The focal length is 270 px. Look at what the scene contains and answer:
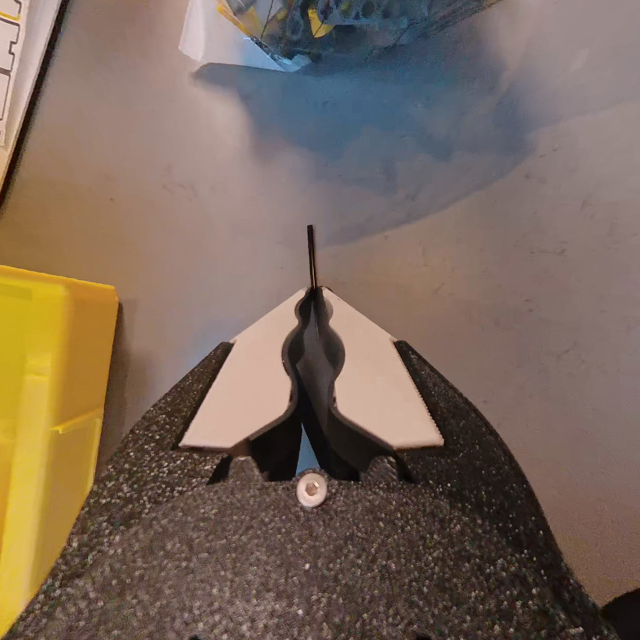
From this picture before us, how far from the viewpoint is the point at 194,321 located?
0.159m

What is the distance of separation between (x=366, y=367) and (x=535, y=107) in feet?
0.561

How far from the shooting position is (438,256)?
0.490 ft

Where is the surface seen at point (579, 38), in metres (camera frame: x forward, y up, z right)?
(0.139, 0.146, 0.135)

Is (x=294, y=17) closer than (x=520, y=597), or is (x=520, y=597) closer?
(x=520, y=597)

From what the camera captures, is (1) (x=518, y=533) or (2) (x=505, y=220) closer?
(1) (x=518, y=533)

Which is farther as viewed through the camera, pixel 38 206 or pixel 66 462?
pixel 38 206

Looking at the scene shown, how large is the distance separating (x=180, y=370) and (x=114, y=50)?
0.611 feet

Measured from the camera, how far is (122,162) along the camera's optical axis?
155 millimetres

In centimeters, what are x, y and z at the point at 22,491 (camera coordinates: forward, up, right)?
(11.2, -7.2, -12.4)

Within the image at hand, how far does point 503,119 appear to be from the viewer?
14.4 cm

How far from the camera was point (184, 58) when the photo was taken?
0.151 m

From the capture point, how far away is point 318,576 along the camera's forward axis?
4.2 centimetres

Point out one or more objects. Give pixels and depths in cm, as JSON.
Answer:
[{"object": "grey table", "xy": [485, 311], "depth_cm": 14.9}, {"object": "thin black rod", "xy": [311, 256], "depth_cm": 15.2}, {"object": "yellow bin", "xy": [52, 381], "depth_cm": 11.0}]

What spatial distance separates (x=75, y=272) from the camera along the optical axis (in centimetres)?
16.0

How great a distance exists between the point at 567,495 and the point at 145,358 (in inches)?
10.07

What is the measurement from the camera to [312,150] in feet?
0.492

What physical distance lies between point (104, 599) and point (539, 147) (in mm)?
225
